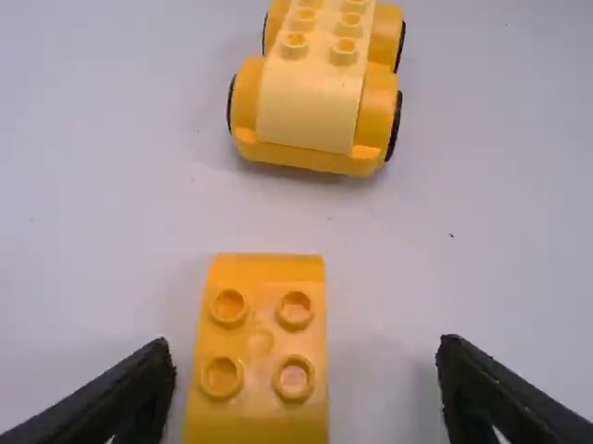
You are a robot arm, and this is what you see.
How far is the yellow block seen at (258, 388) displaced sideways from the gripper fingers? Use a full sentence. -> The lateral offset of the yellow block seen at (258, 388) from the gripper fingertips is 0.4 in to the left.
